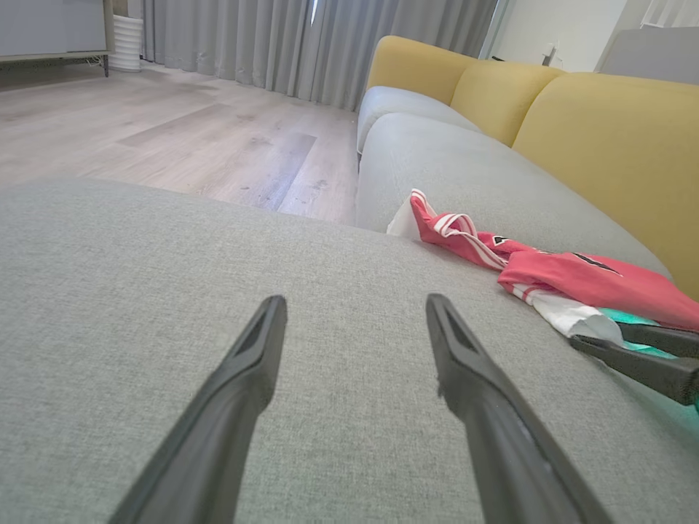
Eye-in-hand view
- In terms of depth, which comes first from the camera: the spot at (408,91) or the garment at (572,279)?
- the garment at (572,279)
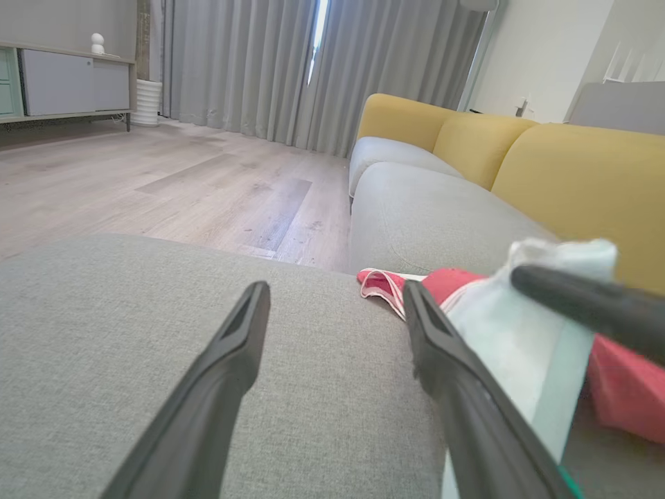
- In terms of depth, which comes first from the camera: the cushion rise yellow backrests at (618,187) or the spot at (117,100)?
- the cushion rise yellow backrests at (618,187)
